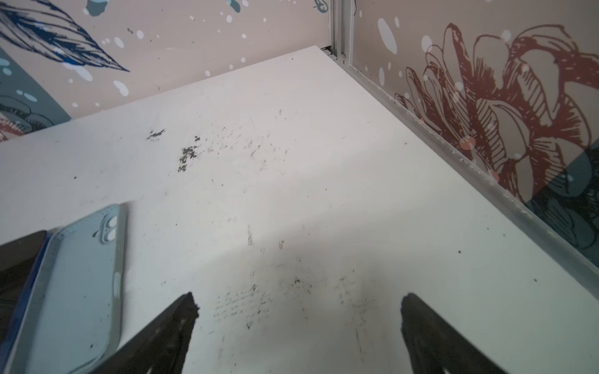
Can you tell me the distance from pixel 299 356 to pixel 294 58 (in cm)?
45.8

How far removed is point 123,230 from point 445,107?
1.360ft

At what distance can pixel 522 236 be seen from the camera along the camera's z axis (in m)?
0.172

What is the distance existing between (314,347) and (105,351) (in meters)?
0.163

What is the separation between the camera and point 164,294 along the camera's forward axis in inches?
7.22

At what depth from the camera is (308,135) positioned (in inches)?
11.16

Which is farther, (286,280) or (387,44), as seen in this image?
(387,44)

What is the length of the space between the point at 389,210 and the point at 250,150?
7.26 inches

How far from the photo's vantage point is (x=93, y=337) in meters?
0.171

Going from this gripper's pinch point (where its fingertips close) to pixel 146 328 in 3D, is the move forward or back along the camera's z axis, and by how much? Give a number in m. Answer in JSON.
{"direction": "back", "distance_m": 0.022}

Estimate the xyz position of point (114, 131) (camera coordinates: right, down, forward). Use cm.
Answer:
(-31.3, -8.3, 35.8)

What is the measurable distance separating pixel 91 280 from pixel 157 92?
1.200 ft

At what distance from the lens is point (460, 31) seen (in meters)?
0.230

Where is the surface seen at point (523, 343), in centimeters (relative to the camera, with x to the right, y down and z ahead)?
(14.4, 9.6, 13.4)

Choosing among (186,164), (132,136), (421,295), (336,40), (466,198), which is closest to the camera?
(421,295)

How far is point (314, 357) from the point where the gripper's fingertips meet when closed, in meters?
0.080

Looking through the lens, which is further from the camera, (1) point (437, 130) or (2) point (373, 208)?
(1) point (437, 130)

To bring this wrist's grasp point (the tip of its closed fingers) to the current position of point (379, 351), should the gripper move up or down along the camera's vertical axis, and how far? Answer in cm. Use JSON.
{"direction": "down", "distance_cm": 5.5}

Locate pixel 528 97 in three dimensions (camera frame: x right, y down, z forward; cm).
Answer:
(21.2, -7.5, 19.4)

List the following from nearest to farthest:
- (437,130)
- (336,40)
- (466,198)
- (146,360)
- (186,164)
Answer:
(146,360)
(466,198)
(186,164)
(437,130)
(336,40)

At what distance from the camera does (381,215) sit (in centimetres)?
20.1

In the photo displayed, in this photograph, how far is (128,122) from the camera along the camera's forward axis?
1.217 feet

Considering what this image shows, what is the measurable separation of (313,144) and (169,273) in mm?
202

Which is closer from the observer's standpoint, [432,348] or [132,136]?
[432,348]

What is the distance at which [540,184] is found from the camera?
0.208 meters

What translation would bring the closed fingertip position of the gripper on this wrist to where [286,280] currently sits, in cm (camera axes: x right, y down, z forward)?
(-0.9, 2.6, 8.3)

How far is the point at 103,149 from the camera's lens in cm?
33.0
